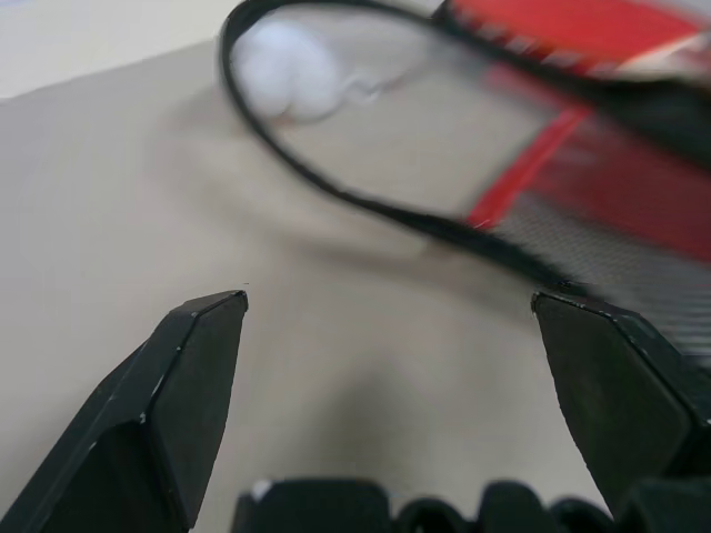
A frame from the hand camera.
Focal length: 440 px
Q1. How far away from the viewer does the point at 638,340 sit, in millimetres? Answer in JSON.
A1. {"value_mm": 70}

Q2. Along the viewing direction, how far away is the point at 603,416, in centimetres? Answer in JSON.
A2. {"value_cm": 8}

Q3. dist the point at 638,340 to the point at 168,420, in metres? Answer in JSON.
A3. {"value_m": 0.07}

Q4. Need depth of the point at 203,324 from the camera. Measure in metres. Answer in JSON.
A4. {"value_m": 0.08}

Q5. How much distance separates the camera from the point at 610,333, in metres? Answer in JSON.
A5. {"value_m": 0.07}

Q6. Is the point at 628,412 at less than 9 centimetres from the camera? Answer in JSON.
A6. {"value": true}

